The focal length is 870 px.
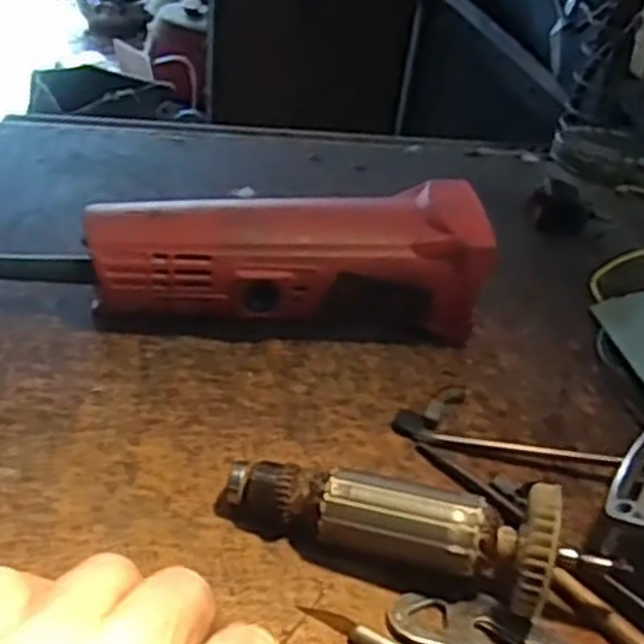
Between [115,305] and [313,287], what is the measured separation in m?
0.098

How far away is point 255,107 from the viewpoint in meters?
1.517

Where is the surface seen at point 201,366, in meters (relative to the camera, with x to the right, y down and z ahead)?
(-0.059, 0.022, 0.424)

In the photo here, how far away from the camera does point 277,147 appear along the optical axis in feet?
2.069

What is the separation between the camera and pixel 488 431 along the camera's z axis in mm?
419

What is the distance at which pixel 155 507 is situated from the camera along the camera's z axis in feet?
1.154

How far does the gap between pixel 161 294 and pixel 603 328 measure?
0.243 metres

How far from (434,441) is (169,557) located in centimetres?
13.8

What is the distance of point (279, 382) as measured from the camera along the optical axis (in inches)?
16.68

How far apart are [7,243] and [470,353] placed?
10.33 inches

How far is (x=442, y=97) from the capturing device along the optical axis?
1159mm

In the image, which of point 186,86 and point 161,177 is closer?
point 161,177

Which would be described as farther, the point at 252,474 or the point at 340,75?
the point at 340,75

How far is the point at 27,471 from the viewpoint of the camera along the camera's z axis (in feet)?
1.169

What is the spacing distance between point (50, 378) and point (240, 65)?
1.174m

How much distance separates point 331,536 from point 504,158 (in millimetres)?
414

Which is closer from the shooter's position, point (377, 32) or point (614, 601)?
point (614, 601)

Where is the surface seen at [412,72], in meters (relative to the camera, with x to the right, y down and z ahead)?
(0.162, -0.453, 1.642)

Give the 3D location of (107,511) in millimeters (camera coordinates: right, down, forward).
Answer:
(-88, 78, 346)

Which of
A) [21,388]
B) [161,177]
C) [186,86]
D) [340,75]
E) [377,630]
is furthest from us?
[186,86]

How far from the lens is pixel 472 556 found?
12.71 inches

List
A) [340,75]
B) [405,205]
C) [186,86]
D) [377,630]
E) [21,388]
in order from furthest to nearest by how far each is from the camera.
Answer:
[186,86] → [340,75] → [405,205] → [21,388] → [377,630]

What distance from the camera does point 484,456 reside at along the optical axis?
1.324ft
